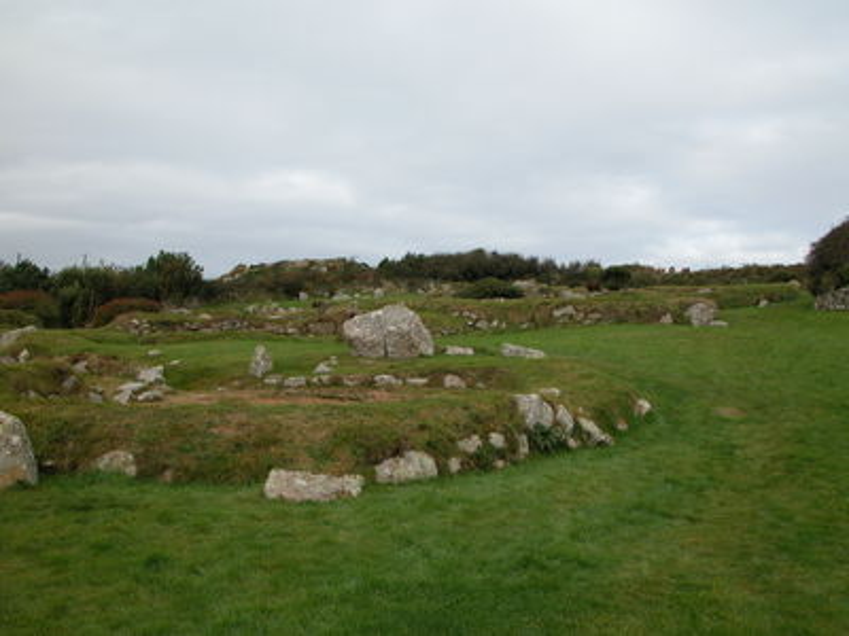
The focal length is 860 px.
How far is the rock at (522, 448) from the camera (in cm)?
760.0
